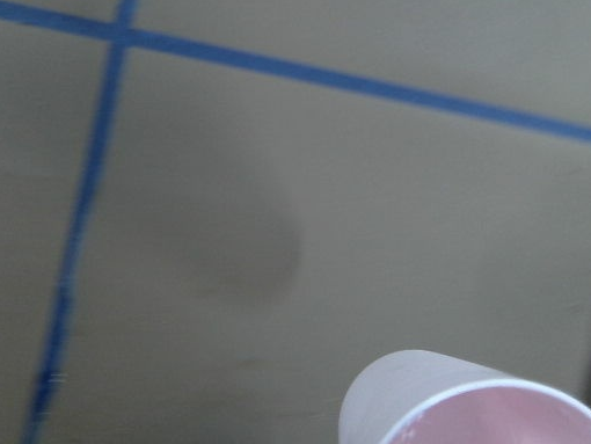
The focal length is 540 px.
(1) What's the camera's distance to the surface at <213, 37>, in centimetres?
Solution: It's roughly 30.0 centimetres from the lens.
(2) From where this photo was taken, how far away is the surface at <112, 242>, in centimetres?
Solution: Depth: 29.6 centimetres.
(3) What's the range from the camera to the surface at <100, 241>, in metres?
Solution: About 0.295 metres.
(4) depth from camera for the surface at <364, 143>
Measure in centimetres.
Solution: Roughly 31.6 centimetres.
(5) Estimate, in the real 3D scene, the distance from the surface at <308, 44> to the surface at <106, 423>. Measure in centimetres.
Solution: roughly 23.9 centimetres
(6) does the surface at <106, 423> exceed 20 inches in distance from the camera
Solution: no
